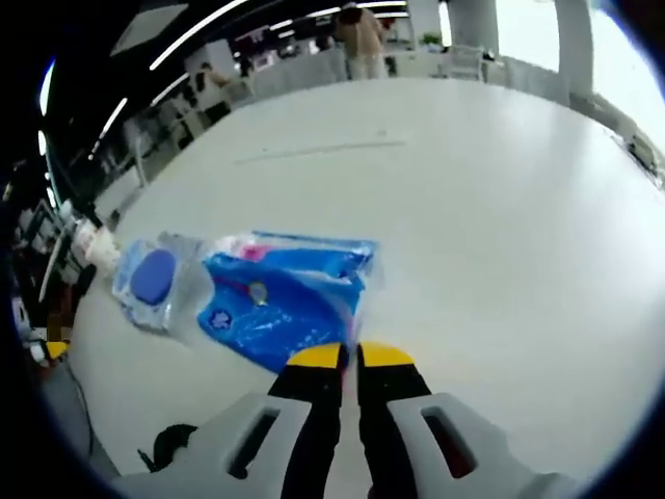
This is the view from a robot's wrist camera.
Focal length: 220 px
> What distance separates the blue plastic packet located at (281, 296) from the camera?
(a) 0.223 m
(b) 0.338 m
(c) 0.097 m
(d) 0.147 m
d
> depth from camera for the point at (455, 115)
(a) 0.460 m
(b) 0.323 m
b
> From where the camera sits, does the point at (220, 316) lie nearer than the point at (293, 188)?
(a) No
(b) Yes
b
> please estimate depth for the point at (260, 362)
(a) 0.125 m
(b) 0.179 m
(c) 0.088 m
a
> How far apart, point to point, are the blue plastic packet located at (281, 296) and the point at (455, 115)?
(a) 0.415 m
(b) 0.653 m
a
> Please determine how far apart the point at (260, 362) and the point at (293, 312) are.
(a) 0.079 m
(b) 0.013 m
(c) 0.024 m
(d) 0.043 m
d
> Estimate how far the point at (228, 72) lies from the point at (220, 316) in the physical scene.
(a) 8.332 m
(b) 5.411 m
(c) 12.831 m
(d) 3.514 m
d
